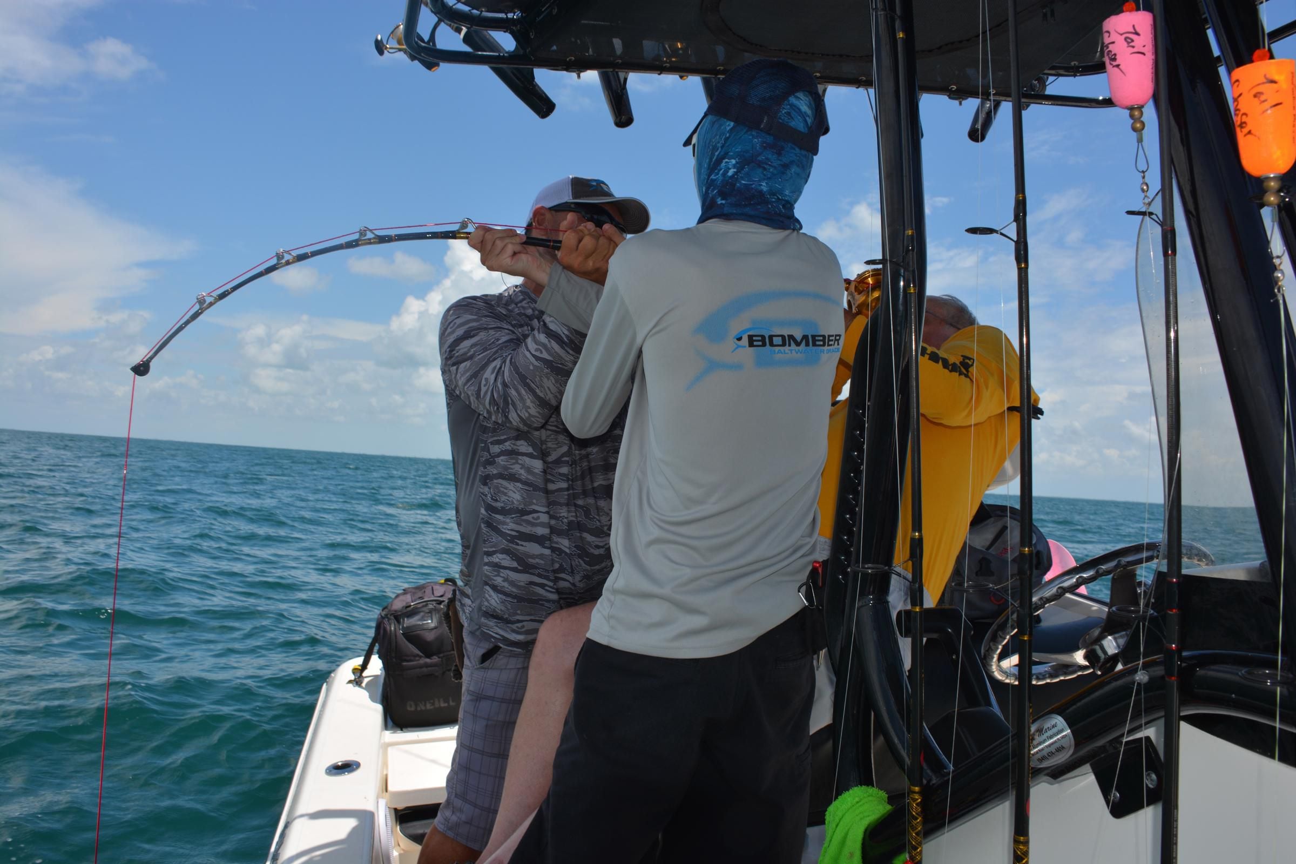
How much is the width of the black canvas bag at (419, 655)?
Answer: approximately 0.32 m
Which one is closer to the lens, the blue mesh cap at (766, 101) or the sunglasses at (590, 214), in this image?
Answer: the blue mesh cap
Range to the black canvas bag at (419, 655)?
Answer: approximately 3.44 m
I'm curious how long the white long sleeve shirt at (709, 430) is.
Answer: approximately 0.61 m
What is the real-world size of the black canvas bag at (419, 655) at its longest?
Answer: approximately 0.50 m
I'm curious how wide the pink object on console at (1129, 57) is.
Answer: approximately 0.06 m
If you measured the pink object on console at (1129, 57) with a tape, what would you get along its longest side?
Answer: approximately 0.13 m
